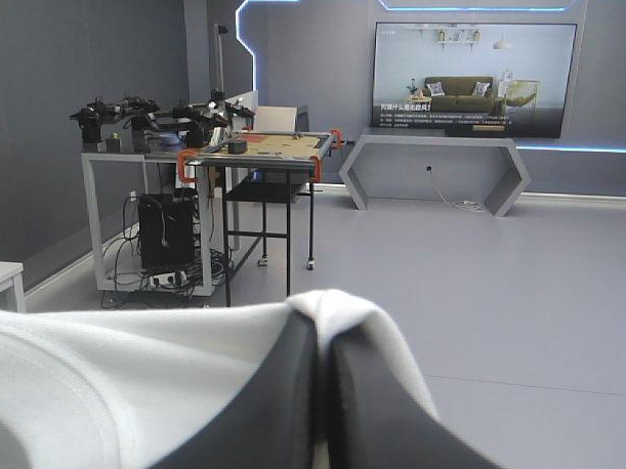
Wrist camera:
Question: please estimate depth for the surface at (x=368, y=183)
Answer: 3.91 m

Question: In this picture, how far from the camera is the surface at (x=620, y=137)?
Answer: 3.60 m

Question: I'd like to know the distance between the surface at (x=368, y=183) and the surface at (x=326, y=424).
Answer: 3.85 m

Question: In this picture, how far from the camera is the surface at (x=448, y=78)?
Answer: 3.59 m

